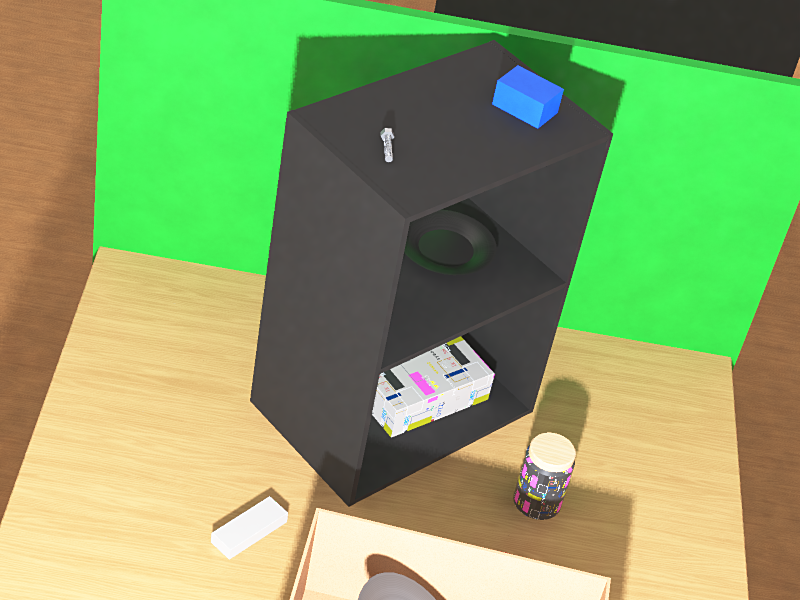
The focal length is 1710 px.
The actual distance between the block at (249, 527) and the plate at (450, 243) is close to 51 centimetres.
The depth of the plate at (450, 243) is 253 centimetres.
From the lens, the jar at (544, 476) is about 247 centimetres away.
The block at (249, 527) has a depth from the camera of 241 centimetres.
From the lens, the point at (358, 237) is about 223 centimetres away.
